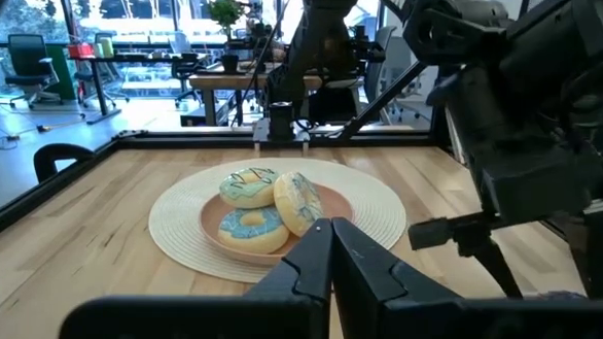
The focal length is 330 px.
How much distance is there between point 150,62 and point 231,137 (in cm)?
360.9

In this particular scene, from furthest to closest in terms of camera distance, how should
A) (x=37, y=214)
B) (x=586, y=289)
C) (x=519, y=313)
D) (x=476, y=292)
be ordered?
(x=37, y=214) > (x=476, y=292) > (x=586, y=289) > (x=519, y=313)

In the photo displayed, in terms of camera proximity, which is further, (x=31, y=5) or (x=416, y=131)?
(x=31, y=5)

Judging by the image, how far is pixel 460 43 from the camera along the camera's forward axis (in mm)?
261

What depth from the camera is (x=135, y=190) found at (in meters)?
0.55

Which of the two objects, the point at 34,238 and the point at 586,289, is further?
the point at 34,238

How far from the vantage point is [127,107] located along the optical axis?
14.618ft

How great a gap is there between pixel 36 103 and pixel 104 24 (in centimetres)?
151.6

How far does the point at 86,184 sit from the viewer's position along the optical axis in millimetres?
563

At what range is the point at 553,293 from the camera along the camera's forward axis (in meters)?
0.33

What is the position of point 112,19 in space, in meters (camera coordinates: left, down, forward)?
(2.189, -1.743, 3.878)

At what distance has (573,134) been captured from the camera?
215mm

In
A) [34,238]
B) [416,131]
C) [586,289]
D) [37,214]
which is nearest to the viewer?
[586,289]

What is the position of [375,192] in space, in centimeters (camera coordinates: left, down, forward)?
(-11.9, 3.7, 53.8)

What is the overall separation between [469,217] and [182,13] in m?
4.32

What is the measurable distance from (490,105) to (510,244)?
240mm

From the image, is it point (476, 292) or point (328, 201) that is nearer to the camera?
point (476, 292)

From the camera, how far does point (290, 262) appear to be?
0.07m

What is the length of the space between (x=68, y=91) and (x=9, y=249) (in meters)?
4.90

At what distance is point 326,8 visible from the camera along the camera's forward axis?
496mm

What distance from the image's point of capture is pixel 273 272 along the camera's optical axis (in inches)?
2.68

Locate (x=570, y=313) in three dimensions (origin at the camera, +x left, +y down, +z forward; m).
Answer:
(-0.028, 0.015, 0.034)

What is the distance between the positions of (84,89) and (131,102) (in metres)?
0.57
